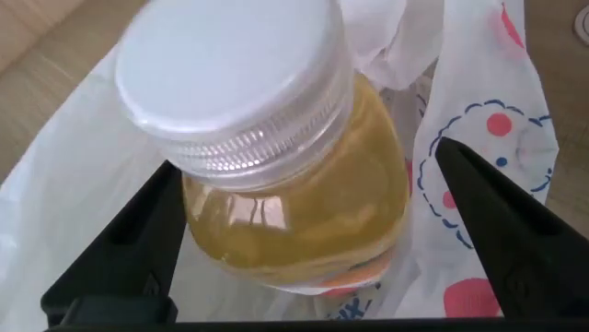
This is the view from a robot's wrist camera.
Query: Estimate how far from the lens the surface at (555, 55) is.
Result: 9.2 in
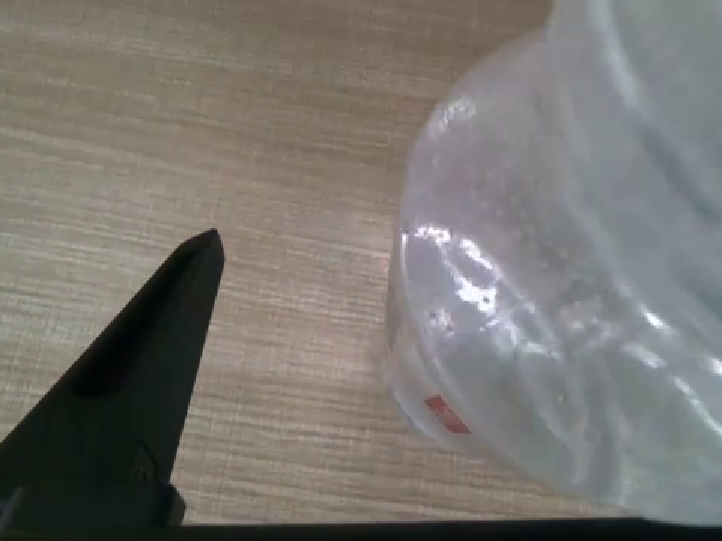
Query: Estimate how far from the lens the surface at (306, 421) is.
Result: 7.8 in
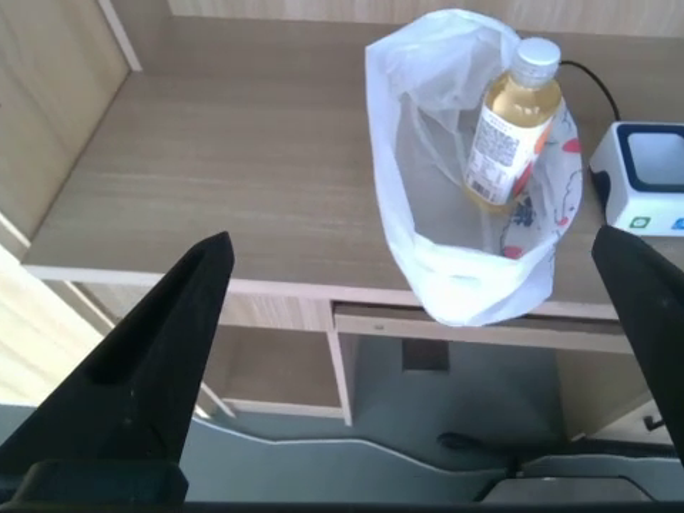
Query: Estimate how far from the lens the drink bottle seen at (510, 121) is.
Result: 16.8 in
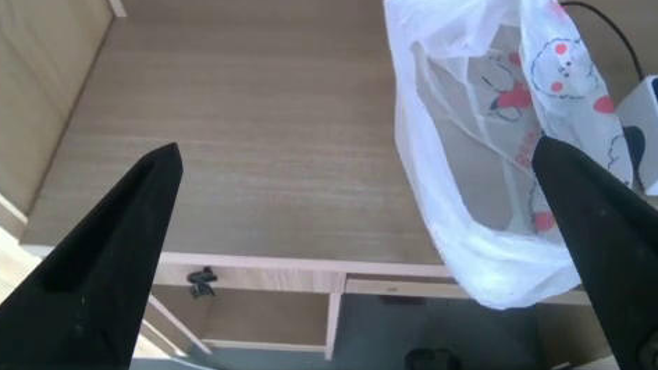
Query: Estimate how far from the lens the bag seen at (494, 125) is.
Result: 20.7 in
